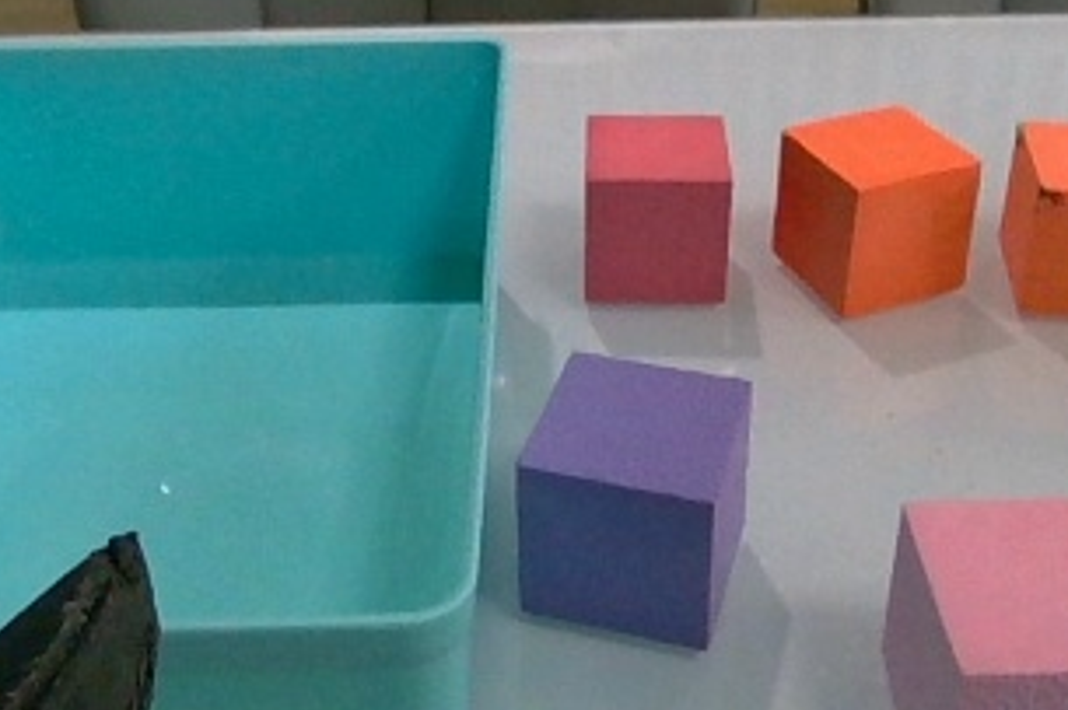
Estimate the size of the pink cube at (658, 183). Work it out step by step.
True span: about 7.7 cm
Edge pixels: (658, 117), (658, 302)
Apparent span = 302 - 117 = 185 px
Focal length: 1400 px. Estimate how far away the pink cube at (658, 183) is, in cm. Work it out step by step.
Depth = focal length * true span / apparent span = 1400 * 7.7 / 185 = 58.3 cm
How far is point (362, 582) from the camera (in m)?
0.45
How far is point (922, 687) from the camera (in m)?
0.37
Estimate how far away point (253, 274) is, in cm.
59.7
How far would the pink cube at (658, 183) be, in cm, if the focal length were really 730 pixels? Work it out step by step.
Depth = focal length * true span / apparent span = 730 * 7.7 / 185 = 30.4 cm
